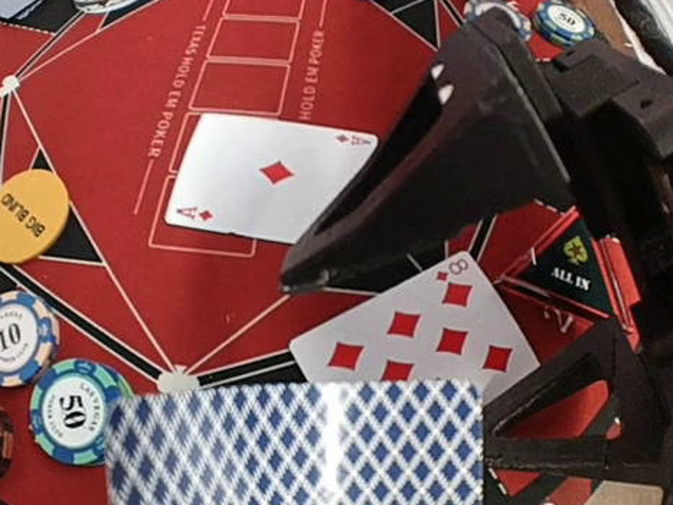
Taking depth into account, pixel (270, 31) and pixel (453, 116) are 21cm apart.
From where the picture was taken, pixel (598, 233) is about 13cm away.
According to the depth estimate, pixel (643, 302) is 10cm from the camera.
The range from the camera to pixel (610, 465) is 12cm.
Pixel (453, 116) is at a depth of 8cm.
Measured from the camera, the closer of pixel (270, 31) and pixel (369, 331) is pixel (369, 331).
